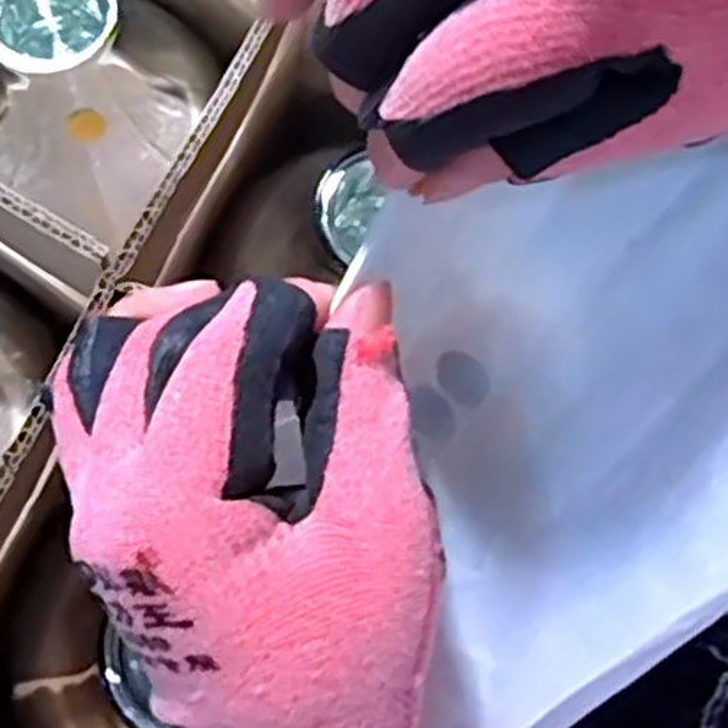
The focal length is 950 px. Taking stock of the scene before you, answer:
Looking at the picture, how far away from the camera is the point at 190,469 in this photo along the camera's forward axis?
17.6 centimetres

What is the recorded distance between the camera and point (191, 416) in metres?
0.178

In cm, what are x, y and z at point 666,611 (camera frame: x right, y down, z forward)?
(6.0, 4.8, 20.8)

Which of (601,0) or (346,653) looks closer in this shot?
(601,0)

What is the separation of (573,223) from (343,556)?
0.092 m

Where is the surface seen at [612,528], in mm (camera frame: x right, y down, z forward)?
(54, 35, 223)

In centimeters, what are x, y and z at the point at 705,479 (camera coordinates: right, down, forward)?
(6.9, 2.2, 20.8)

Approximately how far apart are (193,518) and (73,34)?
224mm

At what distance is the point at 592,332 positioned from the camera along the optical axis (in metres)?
0.223

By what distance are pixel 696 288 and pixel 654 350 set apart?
0.016 metres

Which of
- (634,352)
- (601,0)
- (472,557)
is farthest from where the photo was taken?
(472,557)

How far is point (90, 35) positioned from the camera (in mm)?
328

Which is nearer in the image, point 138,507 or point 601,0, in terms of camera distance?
point 601,0

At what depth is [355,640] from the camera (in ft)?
0.604

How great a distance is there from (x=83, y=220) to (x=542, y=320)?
22.1 centimetres

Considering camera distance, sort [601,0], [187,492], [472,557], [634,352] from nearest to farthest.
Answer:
[601,0]
[187,492]
[634,352]
[472,557]

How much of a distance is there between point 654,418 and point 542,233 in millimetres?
47

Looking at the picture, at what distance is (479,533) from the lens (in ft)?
0.799

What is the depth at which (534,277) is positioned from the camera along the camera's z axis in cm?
22.6

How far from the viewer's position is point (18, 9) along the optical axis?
1.032 feet

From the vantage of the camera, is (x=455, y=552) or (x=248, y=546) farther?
(x=455, y=552)

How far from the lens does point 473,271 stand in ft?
0.759

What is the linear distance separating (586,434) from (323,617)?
0.080 metres
